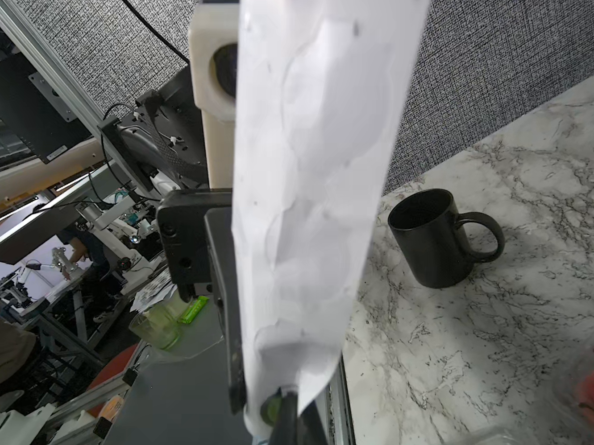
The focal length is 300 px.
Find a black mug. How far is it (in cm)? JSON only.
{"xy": [445, 237], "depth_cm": 37.6}
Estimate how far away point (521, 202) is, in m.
0.449
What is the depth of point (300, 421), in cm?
8.0
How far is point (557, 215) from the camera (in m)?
0.396
